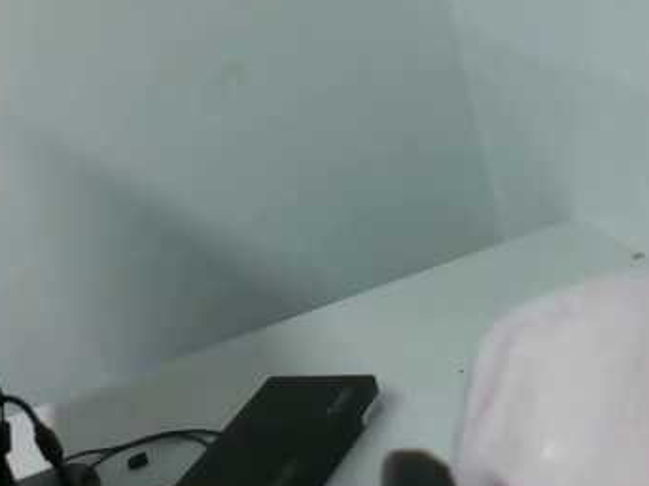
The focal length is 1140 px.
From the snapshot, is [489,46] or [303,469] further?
[489,46]

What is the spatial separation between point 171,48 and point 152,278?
0.25 metres

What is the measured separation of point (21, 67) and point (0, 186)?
0.12m

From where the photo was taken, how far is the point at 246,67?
1.15 meters

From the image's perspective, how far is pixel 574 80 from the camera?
1010 millimetres

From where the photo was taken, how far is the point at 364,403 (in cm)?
88.8

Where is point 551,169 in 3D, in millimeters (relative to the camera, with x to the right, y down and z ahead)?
(221, -72, 1119)

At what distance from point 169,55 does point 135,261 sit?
0.22 meters

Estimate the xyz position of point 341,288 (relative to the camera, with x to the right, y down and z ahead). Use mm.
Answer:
(19, 50, 1264)

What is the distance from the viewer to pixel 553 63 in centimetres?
103.5

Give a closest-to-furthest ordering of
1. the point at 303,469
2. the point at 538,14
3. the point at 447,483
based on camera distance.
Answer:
the point at 447,483 → the point at 303,469 → the point at 538,14

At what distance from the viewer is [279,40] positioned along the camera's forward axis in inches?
45.21

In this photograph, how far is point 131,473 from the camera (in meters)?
0.93

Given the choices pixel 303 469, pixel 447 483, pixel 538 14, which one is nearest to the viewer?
pixel 447 483

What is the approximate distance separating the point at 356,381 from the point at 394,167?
386mm

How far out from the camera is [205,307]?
4.043 ft

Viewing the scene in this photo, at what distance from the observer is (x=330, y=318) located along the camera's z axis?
1.10 metres

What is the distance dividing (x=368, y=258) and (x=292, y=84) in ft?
0.72

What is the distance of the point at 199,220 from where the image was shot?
119.6 centimetres

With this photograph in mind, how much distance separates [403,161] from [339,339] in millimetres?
259

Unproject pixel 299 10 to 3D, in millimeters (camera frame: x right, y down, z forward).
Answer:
(-25, -235, 1143)

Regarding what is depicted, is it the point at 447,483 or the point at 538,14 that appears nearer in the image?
the point at 447,483
